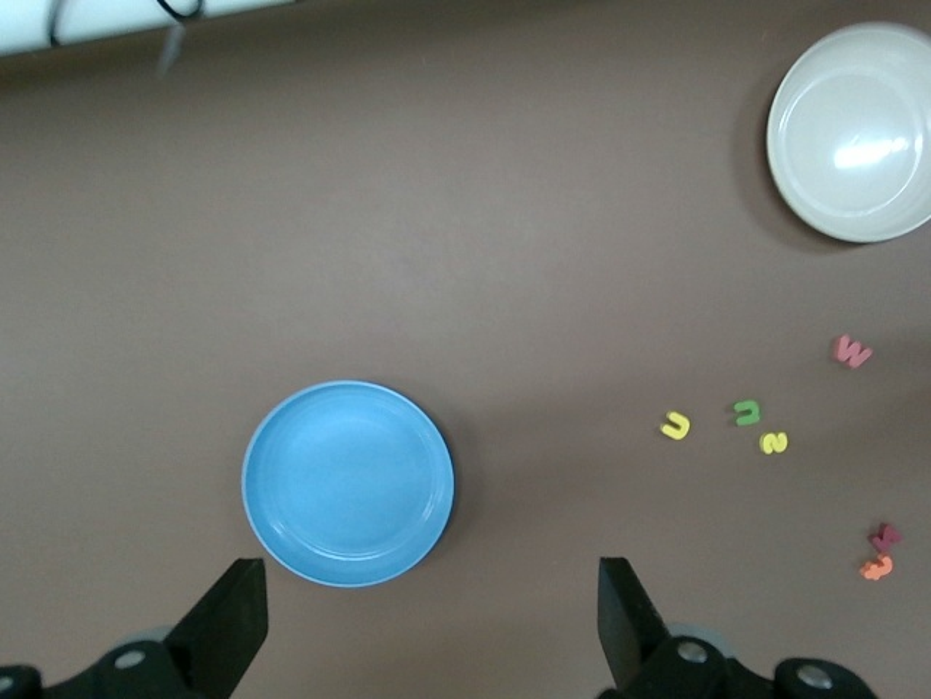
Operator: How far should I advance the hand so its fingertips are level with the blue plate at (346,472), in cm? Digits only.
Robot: 37.5
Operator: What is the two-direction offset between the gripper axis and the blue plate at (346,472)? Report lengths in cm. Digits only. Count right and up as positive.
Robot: [-10.9, -8.3]
